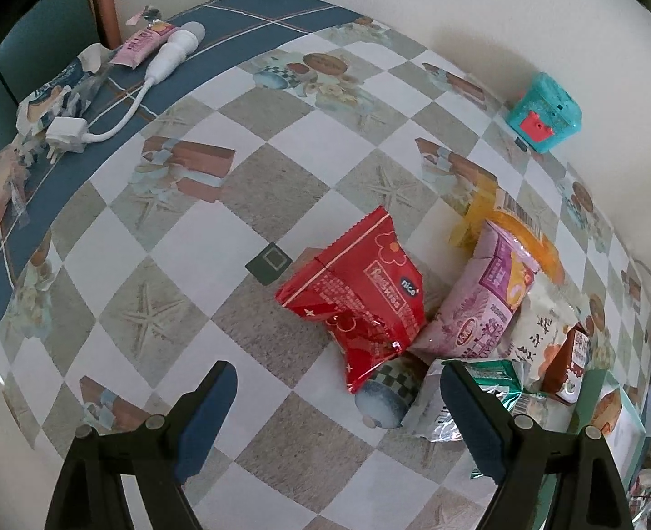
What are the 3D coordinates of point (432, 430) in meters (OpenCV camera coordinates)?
(0.061, 0.093, 0.130)

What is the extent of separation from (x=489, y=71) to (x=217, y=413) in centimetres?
47.8

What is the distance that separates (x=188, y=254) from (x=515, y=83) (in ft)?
1.49

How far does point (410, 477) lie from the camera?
0.465ft

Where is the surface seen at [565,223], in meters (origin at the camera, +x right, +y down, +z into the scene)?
(0.286, -0.058, 0.240)

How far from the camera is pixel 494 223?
155 millimetres

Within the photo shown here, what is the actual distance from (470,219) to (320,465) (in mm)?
194

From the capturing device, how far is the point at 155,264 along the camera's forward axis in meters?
0.16

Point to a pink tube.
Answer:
[145,44]

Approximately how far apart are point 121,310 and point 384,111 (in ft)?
0.90

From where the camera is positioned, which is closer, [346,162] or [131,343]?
[131,343]

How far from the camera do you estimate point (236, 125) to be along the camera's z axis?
0.676 ft

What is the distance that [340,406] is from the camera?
0.15 meters

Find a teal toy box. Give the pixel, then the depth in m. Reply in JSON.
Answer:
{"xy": [544, 113], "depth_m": 0.217}

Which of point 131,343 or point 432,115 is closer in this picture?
point 131,343

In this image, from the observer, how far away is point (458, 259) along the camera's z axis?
0.645ft

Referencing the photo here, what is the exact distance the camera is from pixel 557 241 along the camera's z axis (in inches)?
8.92

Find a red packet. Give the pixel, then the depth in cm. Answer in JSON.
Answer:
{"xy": [360, 301], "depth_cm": 12.6}

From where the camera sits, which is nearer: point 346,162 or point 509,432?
point 509,432

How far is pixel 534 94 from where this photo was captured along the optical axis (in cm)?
21.3
